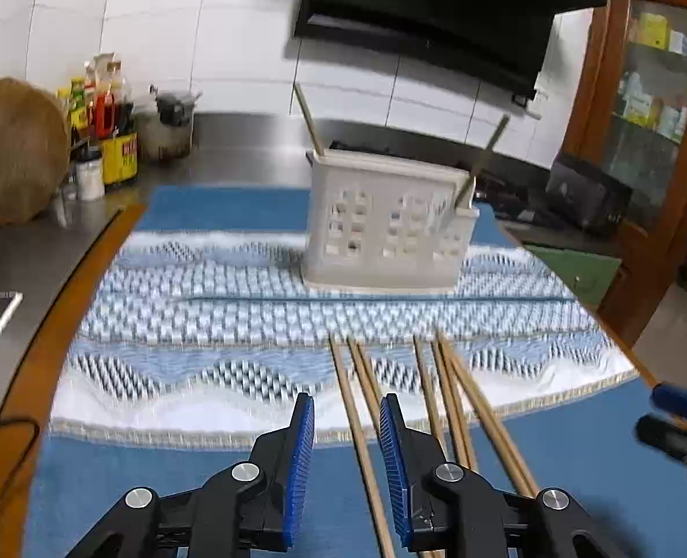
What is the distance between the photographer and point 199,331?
1.018 ft

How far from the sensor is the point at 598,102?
3.617ft

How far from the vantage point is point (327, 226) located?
0.36 meters

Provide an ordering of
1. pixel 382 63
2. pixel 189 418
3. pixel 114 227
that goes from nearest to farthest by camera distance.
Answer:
pixel 189 418
pixel 114 227
pixel 382 63

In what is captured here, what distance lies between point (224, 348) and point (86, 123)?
2.430 ft

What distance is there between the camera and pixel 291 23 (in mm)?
886

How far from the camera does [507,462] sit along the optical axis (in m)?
0.23

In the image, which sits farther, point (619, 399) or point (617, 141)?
point (617, 141)

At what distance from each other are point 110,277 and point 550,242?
1.04 m

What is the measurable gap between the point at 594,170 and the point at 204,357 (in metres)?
1.26

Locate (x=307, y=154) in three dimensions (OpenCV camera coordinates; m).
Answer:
(-0.109, -0.386, 1.050)

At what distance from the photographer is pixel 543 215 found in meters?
1.04

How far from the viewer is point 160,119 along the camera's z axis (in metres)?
0.75

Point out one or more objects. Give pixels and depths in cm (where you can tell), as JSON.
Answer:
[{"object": "round wooden block", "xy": [3, 150]}, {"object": "blue mat", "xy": [141, 466], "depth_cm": 19.0}, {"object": "wooden cabinet", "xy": [648, 116]}, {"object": "white perforated basket", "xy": [389, 231], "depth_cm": 37.2}, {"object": "woven blue-and-white cloth", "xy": [205, 311], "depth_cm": 33.4}, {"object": "chopstick", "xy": [308, 121], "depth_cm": 35.4}]

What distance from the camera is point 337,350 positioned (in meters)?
0.32

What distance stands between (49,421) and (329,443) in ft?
0.75

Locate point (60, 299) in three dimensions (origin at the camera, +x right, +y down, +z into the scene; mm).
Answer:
(-343, 14, 331)

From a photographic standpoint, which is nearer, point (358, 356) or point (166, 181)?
point (358, 356)
